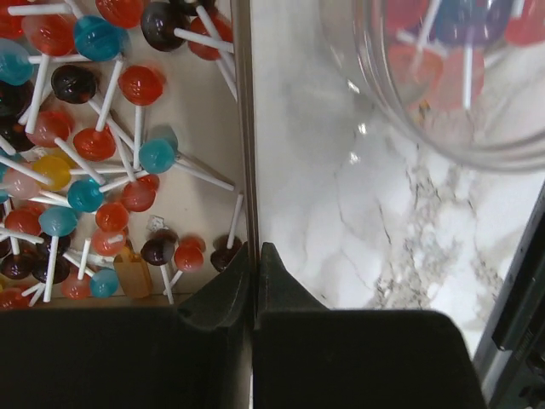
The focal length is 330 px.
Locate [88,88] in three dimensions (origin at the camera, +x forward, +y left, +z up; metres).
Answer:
(0.128, 0.072, 0.047)

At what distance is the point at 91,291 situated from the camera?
18.5 cm

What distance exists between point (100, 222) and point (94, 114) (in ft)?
0.167

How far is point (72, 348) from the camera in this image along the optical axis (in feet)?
0.103

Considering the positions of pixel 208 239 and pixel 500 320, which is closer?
pixel 208 239

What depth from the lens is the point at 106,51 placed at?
0.121 m

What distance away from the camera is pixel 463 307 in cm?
21.4

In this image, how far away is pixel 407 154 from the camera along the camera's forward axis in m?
0.152

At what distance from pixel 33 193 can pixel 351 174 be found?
5.77 inches

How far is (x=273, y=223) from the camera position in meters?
0.170

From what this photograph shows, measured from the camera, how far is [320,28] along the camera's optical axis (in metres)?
0.122

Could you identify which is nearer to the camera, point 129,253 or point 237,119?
point 237,119

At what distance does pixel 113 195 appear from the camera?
0.518 ft

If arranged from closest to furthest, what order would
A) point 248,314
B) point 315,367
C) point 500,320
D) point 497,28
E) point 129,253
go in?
point 315,367, point 248,314, point 497,28, point 129,253, point 500,320

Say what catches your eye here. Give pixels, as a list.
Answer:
- shallow tin (243, 127)

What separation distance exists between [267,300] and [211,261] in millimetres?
98

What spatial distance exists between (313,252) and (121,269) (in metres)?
0.105

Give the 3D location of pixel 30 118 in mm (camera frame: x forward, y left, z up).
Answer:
(133, 99, 37)
